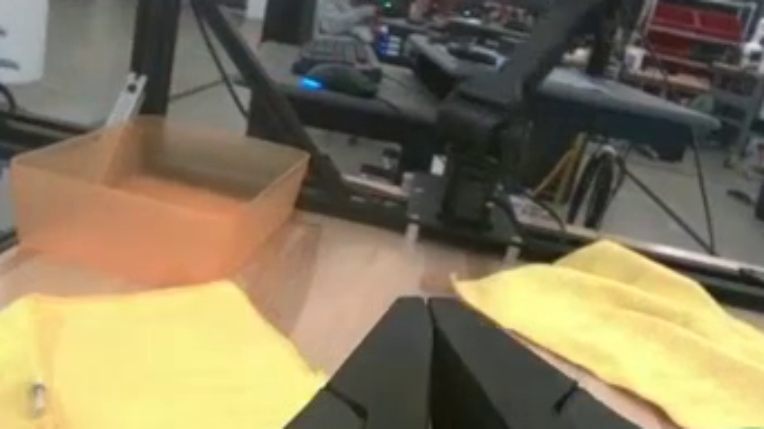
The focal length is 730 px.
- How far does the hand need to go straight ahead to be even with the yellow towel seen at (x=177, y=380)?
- 27.0 cm
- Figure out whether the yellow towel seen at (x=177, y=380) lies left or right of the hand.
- left
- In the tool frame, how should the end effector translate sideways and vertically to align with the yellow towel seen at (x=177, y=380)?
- 11.7 cm left; 19.6 cm down
